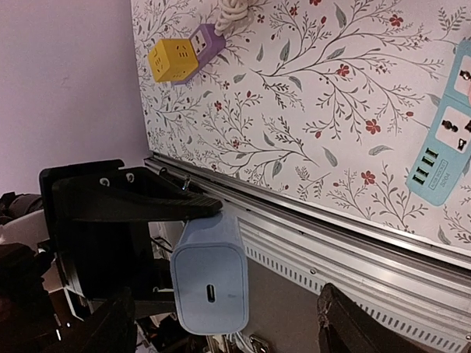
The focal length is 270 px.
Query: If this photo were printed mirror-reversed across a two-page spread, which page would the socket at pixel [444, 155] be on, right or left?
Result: left
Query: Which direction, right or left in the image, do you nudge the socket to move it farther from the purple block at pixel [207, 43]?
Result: right
